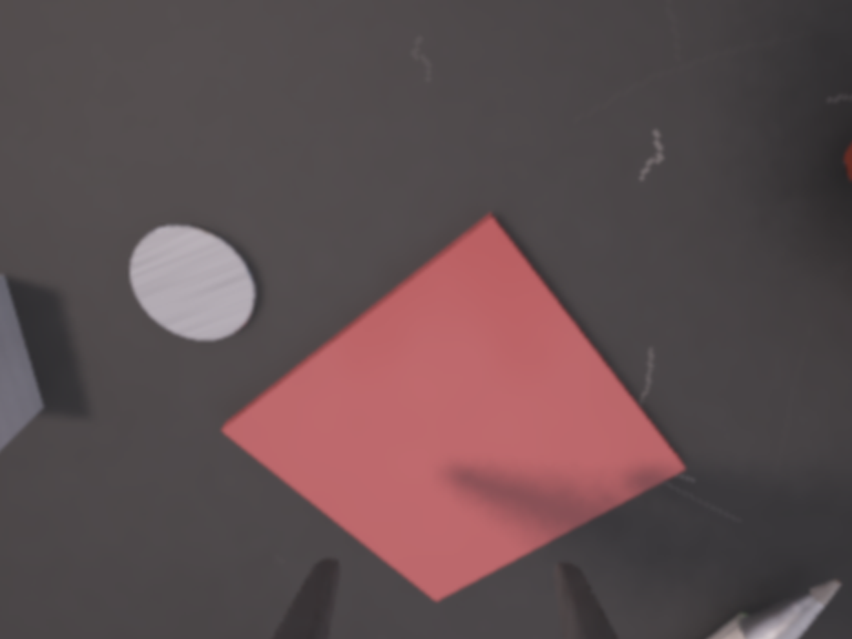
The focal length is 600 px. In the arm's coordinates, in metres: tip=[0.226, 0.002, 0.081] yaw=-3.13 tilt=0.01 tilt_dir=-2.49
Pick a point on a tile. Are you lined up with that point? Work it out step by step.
Tile: pixel (459, 421)
Going straight down, the gripper lands at: (446, 448)
Error right in the picture ≈ 0.002 m
Error up in the picture ≈ 0.007 m
Picture right, in the arm's axes = (cos(yaw), sin(yaw)) = (cos(-3.13), sin(-3.13)) = (-1.000, -0.012)
Picture up, in the arm's axes = (-sin(yaw), cos(yaw)) = (0.012, -1.000)
Move = error right × picture right + error up × picture up = 0.002 × (-1.000, -0.012) + 0.007 × (0.012, -1.000) = (-0.002, -0.007) m
Target = tip + move = (0.226, 0.002) + (-0.002, -0.007) = (0.224, -0.005) m
Distance to move = √((-0.002)² + (-0.007)²) = 0.007 m
Lined up (within 0.02 m)? 0.007 < 0.02, so yes
